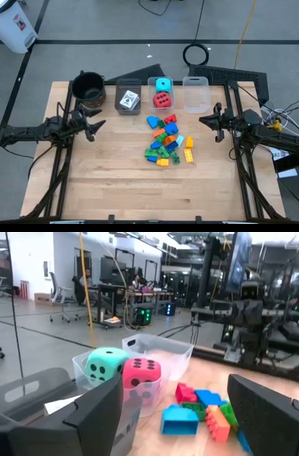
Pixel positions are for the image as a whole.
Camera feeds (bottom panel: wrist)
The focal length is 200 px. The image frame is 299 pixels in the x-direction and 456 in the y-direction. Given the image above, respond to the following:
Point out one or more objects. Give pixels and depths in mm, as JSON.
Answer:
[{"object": "bins", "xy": [149, 395], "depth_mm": 384}]

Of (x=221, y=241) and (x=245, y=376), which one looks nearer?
(x=245, y=376)

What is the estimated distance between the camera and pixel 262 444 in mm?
76

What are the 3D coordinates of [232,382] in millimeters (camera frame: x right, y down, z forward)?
(41, 20, 100)

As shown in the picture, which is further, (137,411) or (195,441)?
(195,441)

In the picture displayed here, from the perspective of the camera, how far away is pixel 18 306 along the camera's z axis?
560.8 cm

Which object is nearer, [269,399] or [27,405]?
[269,399]

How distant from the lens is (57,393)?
36.3 cm

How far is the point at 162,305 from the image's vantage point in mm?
5704

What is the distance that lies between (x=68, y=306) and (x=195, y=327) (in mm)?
5260

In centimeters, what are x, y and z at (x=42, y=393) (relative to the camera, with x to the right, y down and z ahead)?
(-18.5, 8.5, 35.0)

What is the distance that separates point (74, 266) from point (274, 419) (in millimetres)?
6552

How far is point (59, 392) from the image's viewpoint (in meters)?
0.364

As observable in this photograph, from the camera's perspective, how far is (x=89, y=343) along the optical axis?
11.000 feet

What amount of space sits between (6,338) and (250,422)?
3.945m

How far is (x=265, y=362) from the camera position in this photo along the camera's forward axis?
0.721 m

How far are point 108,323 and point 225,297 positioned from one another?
11.695 ft

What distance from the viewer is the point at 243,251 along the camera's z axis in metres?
1.232
